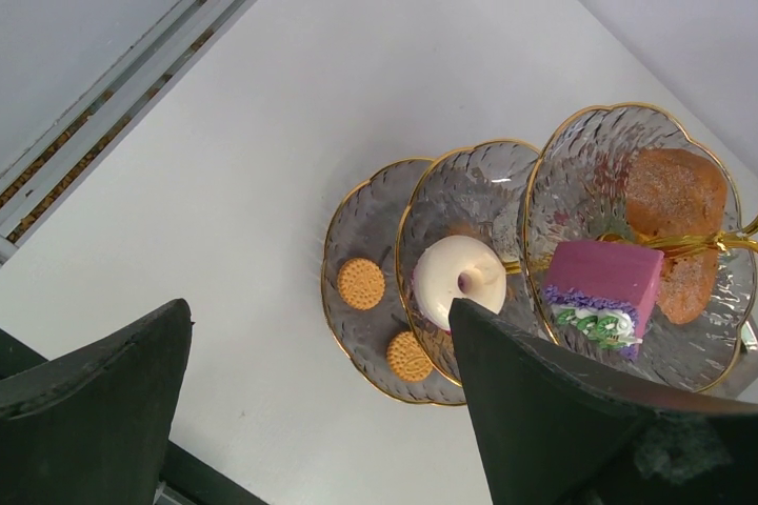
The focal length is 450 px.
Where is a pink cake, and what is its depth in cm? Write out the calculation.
Pixel: (603, 276)
Endpoints: (584, 334), (616, 243)
Span in the image = sqrt((616 - 584)^2 + (334 - 243)^2) = 96 px
Actual span: about 4.6 cm
Distance = focal length * actual span / span in the image = 450 * 4.6 / 96 = 21.6 cm
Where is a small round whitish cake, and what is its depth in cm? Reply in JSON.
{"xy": [458, 273], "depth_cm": 31.9}
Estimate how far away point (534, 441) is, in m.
0.091
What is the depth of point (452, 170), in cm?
30.5
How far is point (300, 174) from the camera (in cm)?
44.5
